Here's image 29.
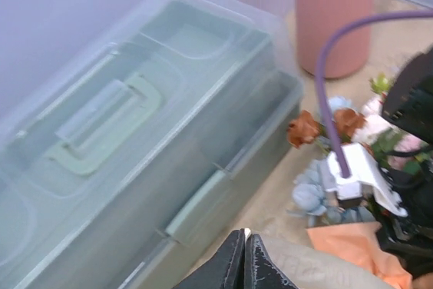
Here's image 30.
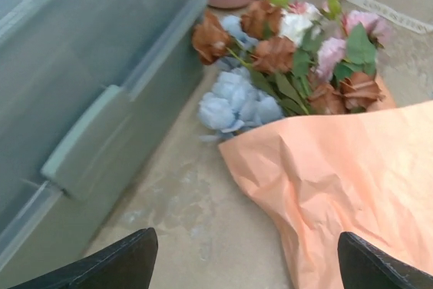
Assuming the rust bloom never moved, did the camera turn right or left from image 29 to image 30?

right

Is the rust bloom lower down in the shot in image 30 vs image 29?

no

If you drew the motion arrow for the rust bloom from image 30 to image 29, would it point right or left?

right

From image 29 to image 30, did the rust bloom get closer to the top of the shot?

yes

